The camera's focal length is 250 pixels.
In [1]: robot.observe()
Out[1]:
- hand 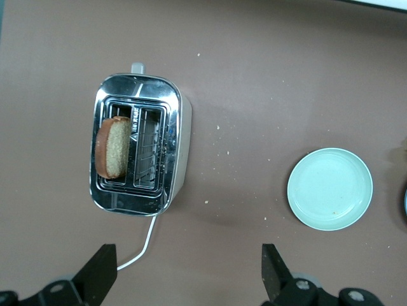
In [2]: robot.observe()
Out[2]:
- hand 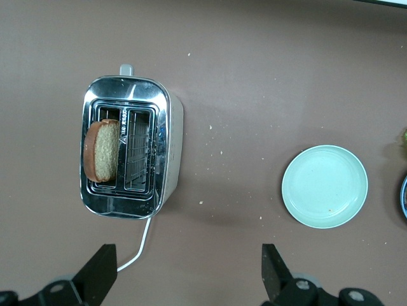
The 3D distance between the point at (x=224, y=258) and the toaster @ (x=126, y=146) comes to fifteen inches.
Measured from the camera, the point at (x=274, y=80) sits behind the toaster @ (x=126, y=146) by six inches.
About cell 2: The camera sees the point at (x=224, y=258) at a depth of twenty-five inches.
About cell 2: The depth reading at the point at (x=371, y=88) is twenty-two inches.
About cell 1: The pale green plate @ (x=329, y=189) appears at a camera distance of twenty-three inches.
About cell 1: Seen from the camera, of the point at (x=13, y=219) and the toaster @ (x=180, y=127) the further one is the point at (x=13, y=219).
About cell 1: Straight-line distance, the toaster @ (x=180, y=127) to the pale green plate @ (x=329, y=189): sixteen inches.
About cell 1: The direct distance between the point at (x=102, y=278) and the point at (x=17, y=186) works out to twenty-six inches.
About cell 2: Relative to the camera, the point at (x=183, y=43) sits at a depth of twenty-three inches.
